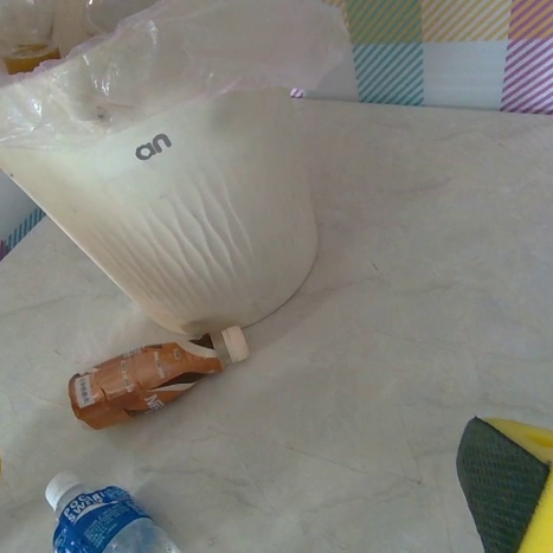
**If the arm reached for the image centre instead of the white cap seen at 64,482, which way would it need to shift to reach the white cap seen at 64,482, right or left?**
Left.

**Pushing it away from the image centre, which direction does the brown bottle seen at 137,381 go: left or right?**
Left.

